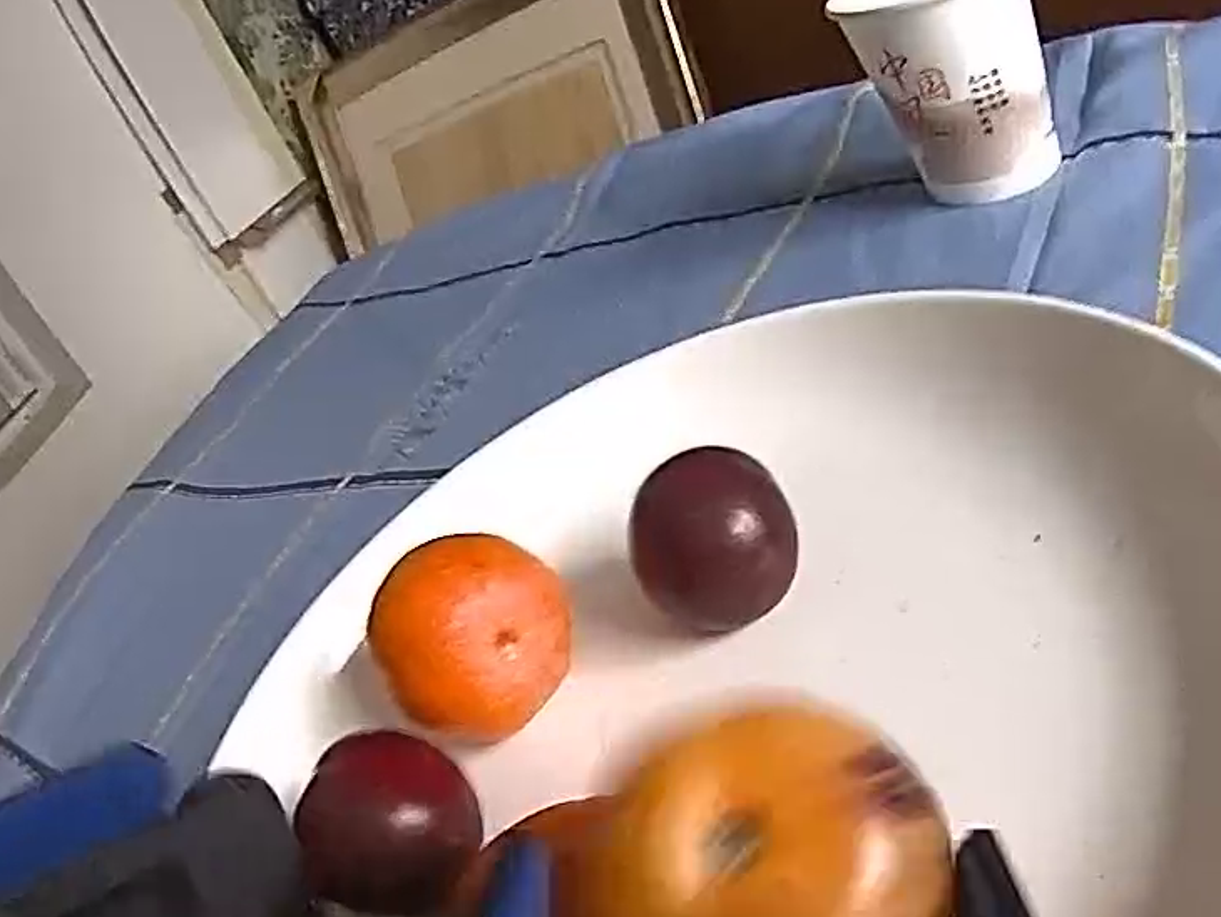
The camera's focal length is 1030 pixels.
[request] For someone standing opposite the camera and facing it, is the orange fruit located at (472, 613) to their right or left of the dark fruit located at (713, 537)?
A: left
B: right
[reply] B
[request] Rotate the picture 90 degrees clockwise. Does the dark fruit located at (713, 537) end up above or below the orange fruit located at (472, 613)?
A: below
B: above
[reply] A
